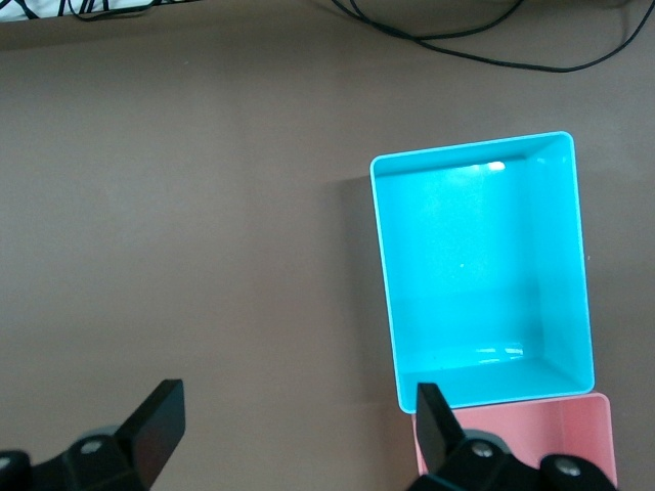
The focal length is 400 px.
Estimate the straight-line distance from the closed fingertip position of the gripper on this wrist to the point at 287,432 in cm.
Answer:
49.3

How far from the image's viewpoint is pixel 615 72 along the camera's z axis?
0.550 m

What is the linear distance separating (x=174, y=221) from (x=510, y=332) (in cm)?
52.1

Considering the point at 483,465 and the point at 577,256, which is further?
the point at 577,256

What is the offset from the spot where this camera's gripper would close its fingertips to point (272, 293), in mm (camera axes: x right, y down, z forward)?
(-74, 8, 423)

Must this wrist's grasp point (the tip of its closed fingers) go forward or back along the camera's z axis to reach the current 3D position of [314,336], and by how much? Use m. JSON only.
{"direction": "forward", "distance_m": 0.425}

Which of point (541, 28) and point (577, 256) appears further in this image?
point (541, 28)

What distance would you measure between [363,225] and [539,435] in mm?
412

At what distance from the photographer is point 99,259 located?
59.2cm

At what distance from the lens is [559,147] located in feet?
1.602

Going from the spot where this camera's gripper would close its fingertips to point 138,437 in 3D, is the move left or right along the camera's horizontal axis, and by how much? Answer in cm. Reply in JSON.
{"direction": "left", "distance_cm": 4.5}

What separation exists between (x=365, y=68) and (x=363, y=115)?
0.217 ft

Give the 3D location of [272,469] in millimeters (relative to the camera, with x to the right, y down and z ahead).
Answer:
(-88, 342, 605)

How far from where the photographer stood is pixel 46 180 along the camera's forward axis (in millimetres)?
587

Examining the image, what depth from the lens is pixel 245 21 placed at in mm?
562

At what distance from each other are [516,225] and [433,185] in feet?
0.437

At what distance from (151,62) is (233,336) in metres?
0.418

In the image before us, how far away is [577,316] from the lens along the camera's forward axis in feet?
1.604

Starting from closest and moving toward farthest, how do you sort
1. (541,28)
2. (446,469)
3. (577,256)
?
(446,469) < (577,256) < (541,28)

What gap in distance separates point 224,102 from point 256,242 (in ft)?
0.682

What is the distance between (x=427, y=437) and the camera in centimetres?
13.0

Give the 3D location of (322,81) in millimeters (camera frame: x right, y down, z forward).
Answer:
(-10, -237, 564)

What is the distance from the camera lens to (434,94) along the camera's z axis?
1.838ft

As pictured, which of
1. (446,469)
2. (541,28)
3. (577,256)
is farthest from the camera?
(541,28)

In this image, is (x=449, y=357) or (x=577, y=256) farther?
(x=449, y=357)

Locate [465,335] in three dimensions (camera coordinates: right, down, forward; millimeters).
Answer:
(199, 129, 581)

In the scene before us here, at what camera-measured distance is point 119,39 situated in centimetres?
56.9
